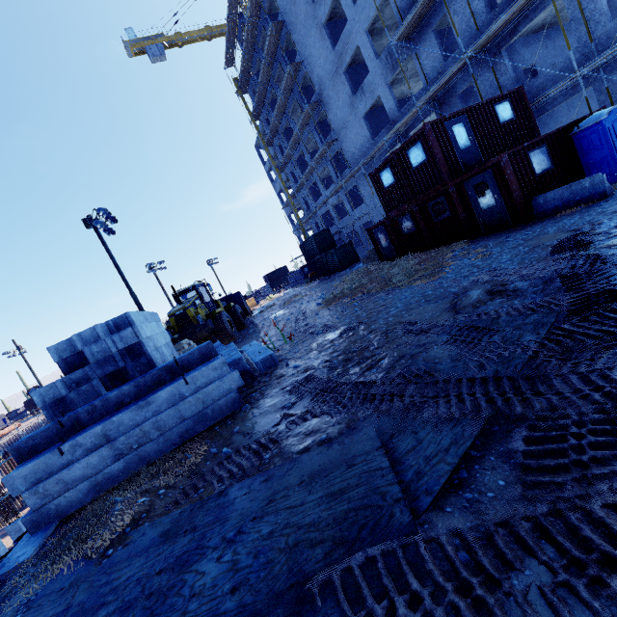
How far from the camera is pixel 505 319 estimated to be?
4.87m

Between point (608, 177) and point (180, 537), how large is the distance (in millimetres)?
15932

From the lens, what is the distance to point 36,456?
5.72 metres

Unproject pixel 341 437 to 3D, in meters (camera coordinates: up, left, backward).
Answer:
(-1.58, -0.41, -3.79)

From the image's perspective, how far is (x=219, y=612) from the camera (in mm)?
2320

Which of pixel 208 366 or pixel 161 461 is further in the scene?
pixel 208 366

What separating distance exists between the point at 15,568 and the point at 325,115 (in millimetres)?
36291

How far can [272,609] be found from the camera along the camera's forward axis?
7.08 feet

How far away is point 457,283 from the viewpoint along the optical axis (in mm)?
7906

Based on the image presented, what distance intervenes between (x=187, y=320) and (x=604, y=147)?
1891cm

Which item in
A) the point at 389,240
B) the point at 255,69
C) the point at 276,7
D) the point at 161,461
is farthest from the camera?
the point at 255,69

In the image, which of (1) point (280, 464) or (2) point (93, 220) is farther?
(2) point (93, 220)

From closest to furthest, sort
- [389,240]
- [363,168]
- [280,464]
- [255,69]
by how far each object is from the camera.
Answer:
[280,464], [389,240], [363,168], [255,69]

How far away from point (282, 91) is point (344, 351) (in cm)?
3633

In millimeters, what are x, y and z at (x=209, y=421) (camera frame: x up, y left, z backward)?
(-2359, 2058, -6426)

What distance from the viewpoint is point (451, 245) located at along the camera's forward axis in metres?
14.2

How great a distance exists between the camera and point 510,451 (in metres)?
2.67

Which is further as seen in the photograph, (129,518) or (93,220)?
(93,220)

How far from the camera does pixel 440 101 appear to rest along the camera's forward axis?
20.2m

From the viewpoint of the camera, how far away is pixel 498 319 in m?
4.98

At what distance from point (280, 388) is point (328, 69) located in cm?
3179

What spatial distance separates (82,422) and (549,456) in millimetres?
7492

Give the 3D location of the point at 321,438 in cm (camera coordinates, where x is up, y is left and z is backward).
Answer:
(-169, -17, -403)
